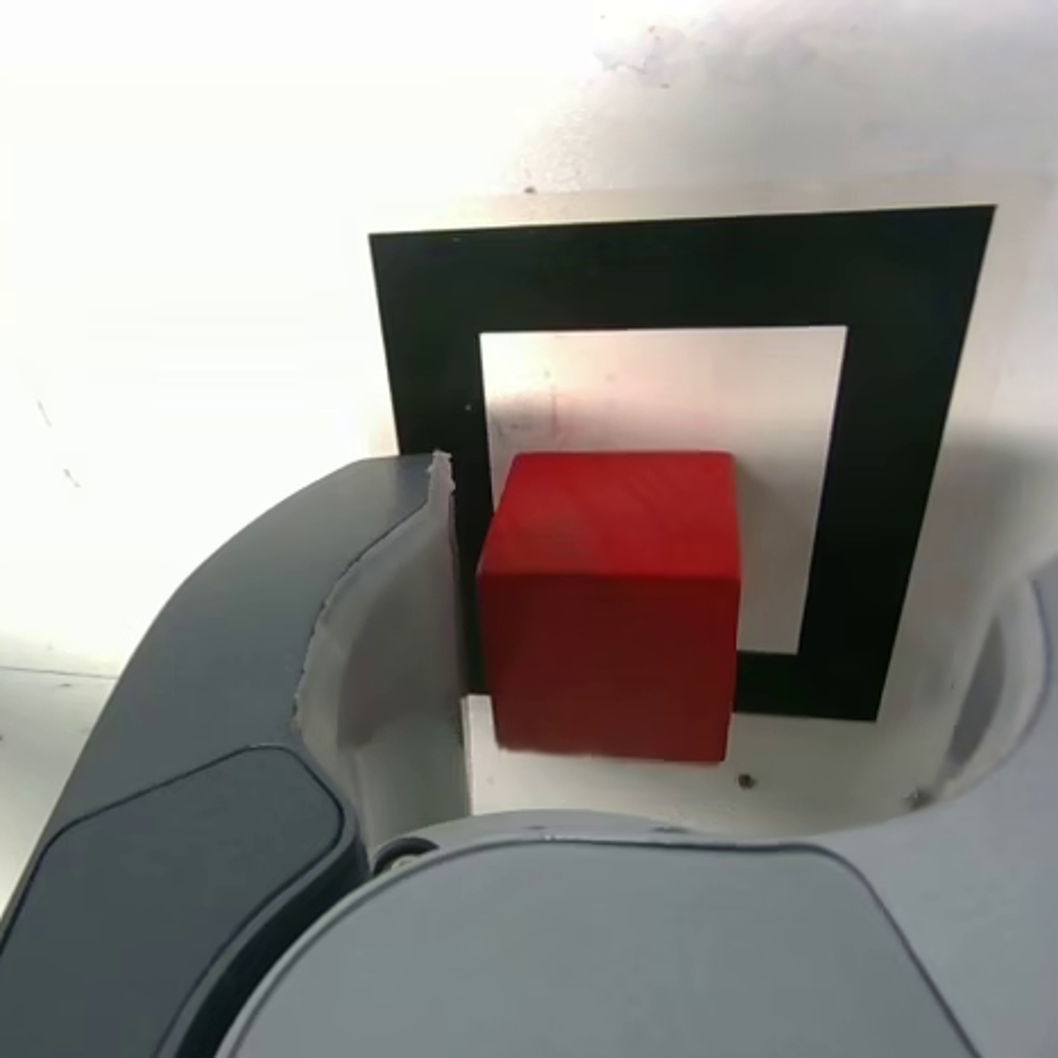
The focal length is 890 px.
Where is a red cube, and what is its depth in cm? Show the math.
Location: (610, 556)
Opposite edges: (481, 608), (737, 608)
Size in the image = 737 − 481 = 256 px
Real size ≈ 3.8 cm
Depth = focal length × real size / size in the image = 890 × 3.8 / 256 = 13.2 cm
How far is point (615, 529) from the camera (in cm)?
14.0
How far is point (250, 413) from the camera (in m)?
0.177
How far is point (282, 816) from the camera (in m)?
0.069
